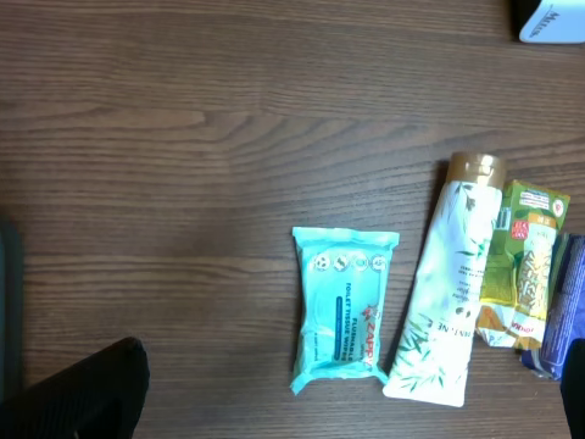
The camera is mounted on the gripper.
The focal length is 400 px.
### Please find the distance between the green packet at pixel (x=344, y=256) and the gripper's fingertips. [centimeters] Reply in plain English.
From the fingertips, the distance to the green packet at pixel (x=344, y=256) comes to 22.5 cm.

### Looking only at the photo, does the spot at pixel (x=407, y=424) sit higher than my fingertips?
No.

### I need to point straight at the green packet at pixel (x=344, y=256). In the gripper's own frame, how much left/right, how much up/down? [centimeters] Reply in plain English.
The alignment correction needed for the green packet at pixel (x=344, y=256) in the gripper's frame is 0.2 cm to the left and 9.5 cm down.

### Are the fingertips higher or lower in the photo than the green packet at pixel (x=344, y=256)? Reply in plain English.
In the photo, the fingertips appear lower than the green packet at pixel (x=344, y=256).

